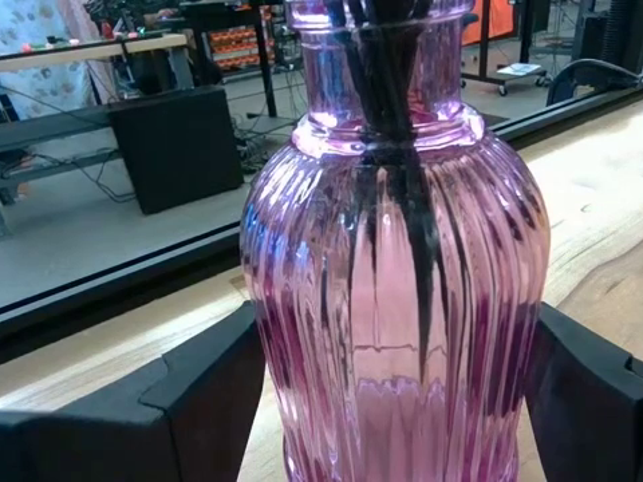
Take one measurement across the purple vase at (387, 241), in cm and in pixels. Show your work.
Real size ~ 6.2 cm
Endpoints: (240, 241), (549, 241)
Apparent size = 549 - 240 = 309 px
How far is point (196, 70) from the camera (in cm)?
267.3
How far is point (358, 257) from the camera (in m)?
0.074
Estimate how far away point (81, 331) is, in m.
0.203
